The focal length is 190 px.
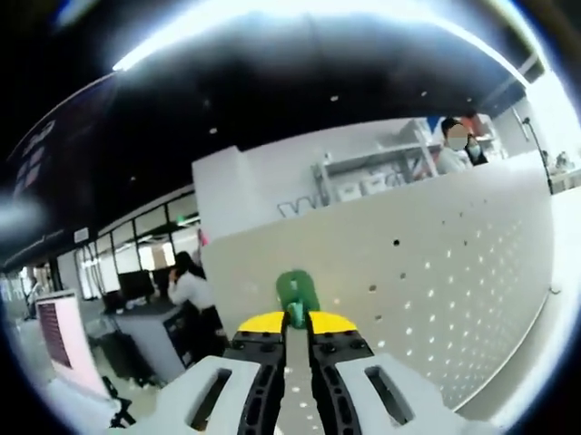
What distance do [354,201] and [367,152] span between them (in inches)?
88.41

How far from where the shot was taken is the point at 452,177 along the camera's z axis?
0.414ft

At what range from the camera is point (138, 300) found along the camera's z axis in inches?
65.35

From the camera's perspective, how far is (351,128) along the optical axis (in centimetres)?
265.9

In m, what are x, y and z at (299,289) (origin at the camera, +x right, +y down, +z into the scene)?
(0.004, 0.044, 0.119)

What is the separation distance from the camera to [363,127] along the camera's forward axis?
265.0cm

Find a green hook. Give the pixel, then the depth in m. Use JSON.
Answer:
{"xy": [296, 294], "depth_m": 0.118}

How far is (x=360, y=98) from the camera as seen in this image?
2120 millimetres

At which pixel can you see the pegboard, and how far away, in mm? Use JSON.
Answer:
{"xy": [436, 272], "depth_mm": 121}

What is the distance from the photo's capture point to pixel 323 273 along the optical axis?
12.4cm

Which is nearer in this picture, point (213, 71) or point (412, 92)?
point (213, 71)

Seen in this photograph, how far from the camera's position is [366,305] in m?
0.121

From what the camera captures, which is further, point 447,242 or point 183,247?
point 183,247

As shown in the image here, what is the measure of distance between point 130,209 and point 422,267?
4603mm

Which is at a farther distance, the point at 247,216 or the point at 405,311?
the point at 247,216

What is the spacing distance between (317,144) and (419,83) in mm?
1936

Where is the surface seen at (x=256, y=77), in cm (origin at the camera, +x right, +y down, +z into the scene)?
(-38.3, -148.3, 155.5)

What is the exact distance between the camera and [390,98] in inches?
83.98

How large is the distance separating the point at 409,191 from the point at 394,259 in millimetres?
53
